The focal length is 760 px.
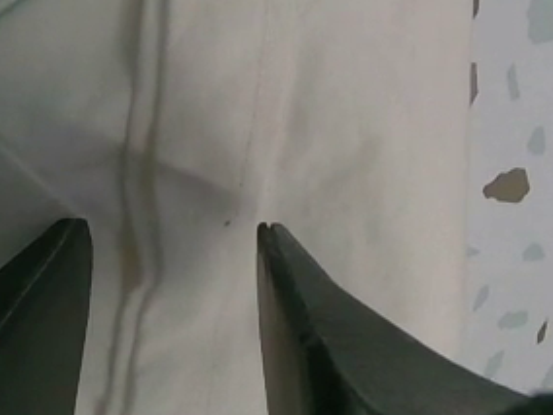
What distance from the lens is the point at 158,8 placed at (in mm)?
142

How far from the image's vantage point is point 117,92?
5.71 inches

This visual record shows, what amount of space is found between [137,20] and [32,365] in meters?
0.071

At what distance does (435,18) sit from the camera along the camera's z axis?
17.8 centimetres

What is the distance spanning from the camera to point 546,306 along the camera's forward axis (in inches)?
10.21

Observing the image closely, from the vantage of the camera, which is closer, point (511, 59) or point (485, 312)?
point (511, 59)

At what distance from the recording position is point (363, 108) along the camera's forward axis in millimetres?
175

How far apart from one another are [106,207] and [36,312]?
55 millimetres

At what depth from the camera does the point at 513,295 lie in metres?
0.247

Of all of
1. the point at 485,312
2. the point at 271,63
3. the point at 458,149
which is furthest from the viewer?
the point at 485,312

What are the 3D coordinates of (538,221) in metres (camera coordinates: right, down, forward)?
(0.079, 0.003, 0.239)

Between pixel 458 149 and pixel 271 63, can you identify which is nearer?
pixel 271 63

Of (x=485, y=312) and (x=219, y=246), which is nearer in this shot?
(x=219, y=246)

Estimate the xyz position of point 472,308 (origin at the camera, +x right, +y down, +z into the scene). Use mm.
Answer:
(58, 29, 238)

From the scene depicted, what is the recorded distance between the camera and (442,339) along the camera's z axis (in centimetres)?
22.5

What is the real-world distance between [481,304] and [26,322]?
0.172m

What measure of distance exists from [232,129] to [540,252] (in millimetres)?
130

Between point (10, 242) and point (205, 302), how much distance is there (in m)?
0.046

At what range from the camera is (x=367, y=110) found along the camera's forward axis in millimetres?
175

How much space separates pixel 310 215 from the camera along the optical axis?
7.01 inches

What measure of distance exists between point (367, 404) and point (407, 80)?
12.2cm

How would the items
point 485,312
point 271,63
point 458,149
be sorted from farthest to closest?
point 485,312, point 458,149, point 271,63

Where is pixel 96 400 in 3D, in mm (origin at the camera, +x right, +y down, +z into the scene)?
(-39, 41, 167)
